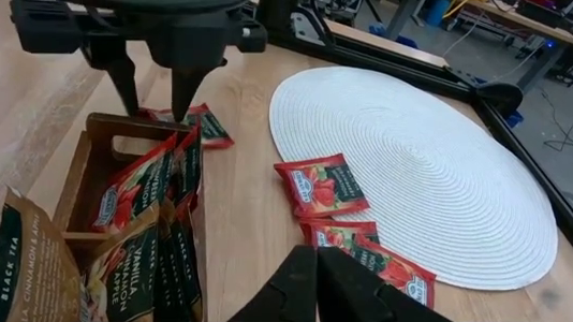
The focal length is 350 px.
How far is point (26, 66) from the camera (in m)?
0.32
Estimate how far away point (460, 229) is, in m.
0.35
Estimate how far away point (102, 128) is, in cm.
21.7
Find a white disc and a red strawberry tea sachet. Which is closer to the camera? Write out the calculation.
White disc: pixel (461, 213), depth: about 36.5 cm
Red strawberry tea sachet: pixel (327, 233), depth: about 28.3 cm
Comparison: 28.3 < 36.5
Answer: red strawberry tea sachet
